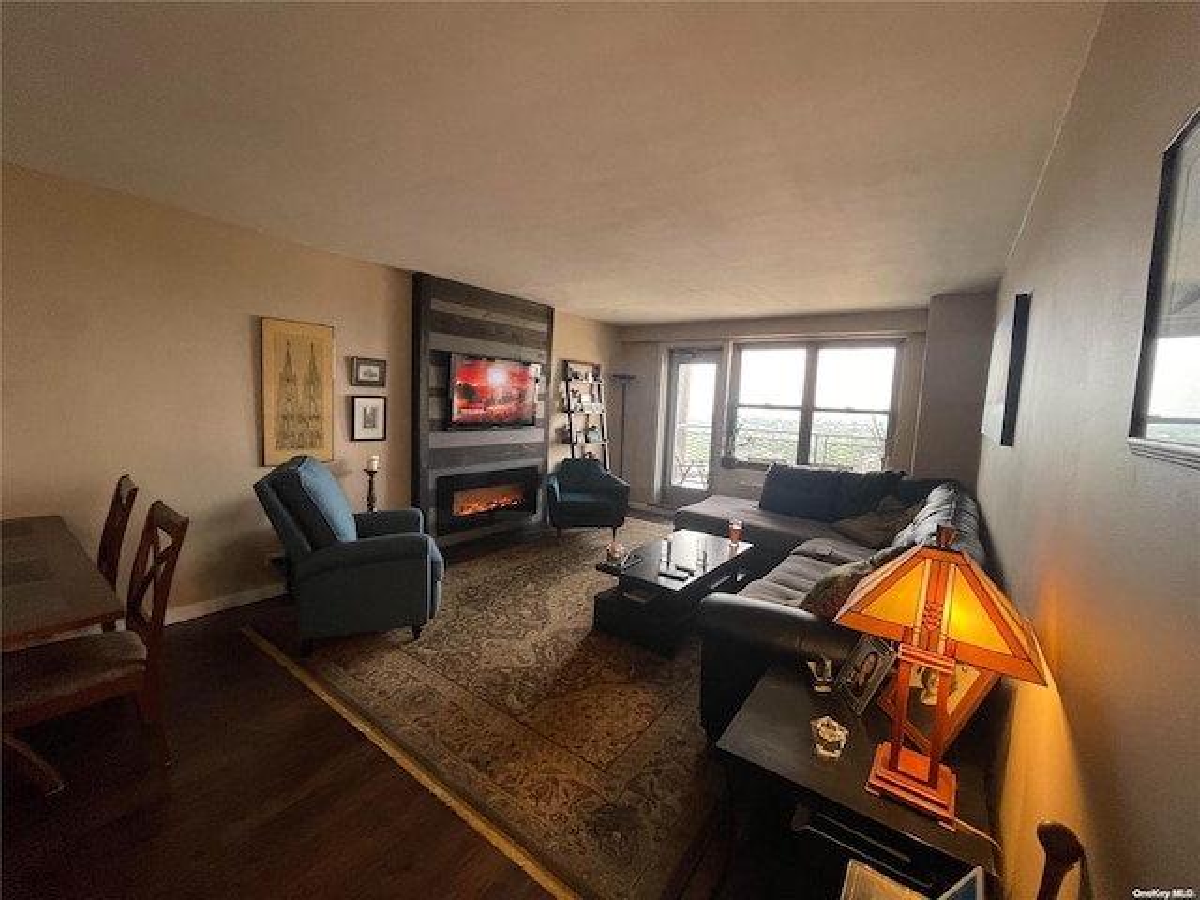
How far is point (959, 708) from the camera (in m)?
1.36
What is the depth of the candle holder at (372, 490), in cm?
367.6
